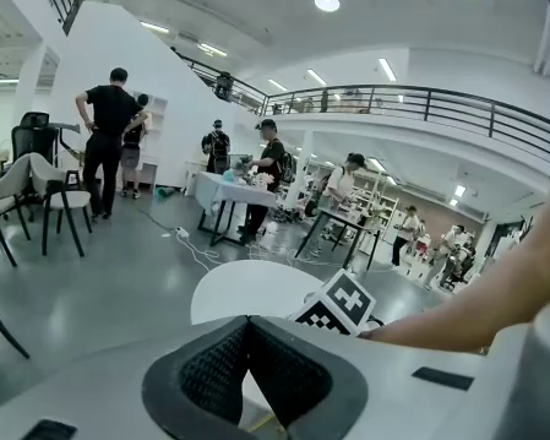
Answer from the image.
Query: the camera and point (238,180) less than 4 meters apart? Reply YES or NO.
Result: YES.
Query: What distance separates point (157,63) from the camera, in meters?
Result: Looks like 2.681 meters.
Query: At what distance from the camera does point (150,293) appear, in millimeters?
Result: Around 1094 millimeters.
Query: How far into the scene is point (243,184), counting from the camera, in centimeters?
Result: Roughly 208.9 centimeters from the viewpoint.
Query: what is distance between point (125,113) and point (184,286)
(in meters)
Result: Approximately 1.924 meters.
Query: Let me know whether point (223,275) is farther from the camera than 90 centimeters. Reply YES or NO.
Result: NO.
